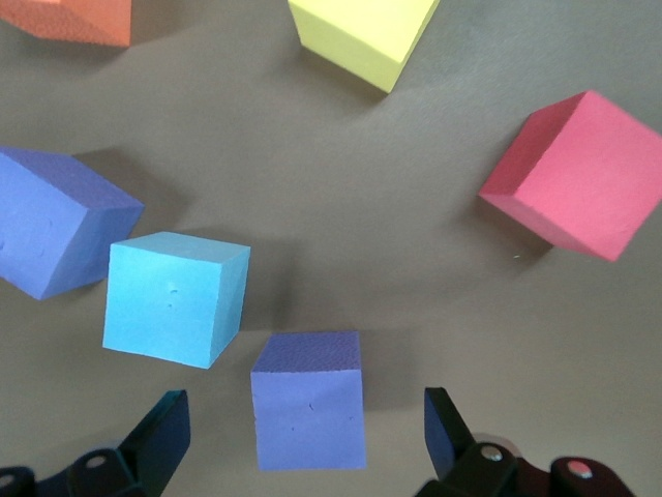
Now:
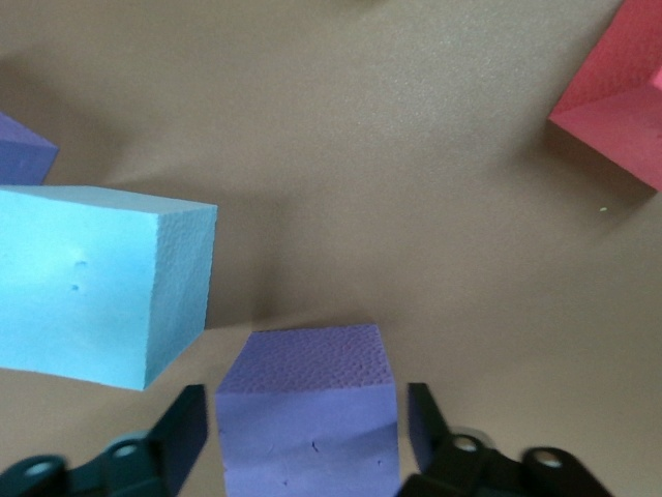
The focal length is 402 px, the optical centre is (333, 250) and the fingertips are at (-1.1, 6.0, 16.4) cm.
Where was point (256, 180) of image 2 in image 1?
[277, 230]
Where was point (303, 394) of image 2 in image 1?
[305, 374]
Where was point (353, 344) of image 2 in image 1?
[339, 344]
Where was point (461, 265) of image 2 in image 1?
[417, 292]
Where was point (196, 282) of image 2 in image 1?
[236, 299]
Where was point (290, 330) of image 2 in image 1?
[298, 333]
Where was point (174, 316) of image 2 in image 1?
[224, 323]
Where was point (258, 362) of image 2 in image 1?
[277, 354]
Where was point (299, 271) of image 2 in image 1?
[305, 293]
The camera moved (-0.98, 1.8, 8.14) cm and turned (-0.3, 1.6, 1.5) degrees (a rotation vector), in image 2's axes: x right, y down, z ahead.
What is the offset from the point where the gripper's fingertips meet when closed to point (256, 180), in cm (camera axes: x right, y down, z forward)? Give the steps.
Same point in image 1: (277, 230)
Lens distortion: small
With the camera's turn undone = (277, 230) rotated by (0.3, -1.6, -1.5) degrees = (265, 229)
Disparity in y = 229 - 180 = 49 px
Pixels from centre = 229 - 250 = -21 px
Depth = (focal length * move down - pixels from centre * move ahead) / disparity = (402 * 1.8 - (-21) * 8.14) / 49 = (723.6 - (-170.94)) / 49 = 894.54 / 49 = 18.3 cm
Right of the camera = (x - centre x) * depth / focal length = (256 - 333) * 18.3 / 402 = -3.5 cm
Down from the camera = (y - centre y) * depth / focal length = (180 - 250) * 18.3 / 402 = -3.2 cm
From the fingertips = (right, down, depth) - fingertips = (-3.5, -3.2, 18.3) - (-1.1, 6.0, 16.4) = (-2.4, -9.2, 1.9) cm
Between the fingers? no
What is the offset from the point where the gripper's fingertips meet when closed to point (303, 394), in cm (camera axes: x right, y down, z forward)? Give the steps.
Same point in image 1: (305, 374)
Lens distortion: small
With the camera's turn undone = (305, 374) rotated by (0.3, -1.6, -1.5) degrees = (297, 373)
Disparity in y = 373 - 394 = -21 px
Pixels from centre = 373 - 250 = 123 px
Depth = (focal length * move down - pixels from centre * move ahead) / disparity = (402 * 1.8 - 123 * 8.14) / (-21) = (723.6 - 1001.22) / (-21) = -277.62 / (-21) = 13.2 cm
Right of the camera = (x - centre x) * depth / focal length = (303 - 333) * 13.2 / 402 = -1.0 cm
Down from the camera = (y - centre y) * depth / focal length = (394 - 250) * 13.2 / 402 = 4.7 cm
From the fingertips = (right, down, depth) - fingertips = (-1.0, 4.7, 13.2) - (-1.1, 6.0, 16.4) = (0.1, -1.3, -3.2) cm
Between the fingers? maybe
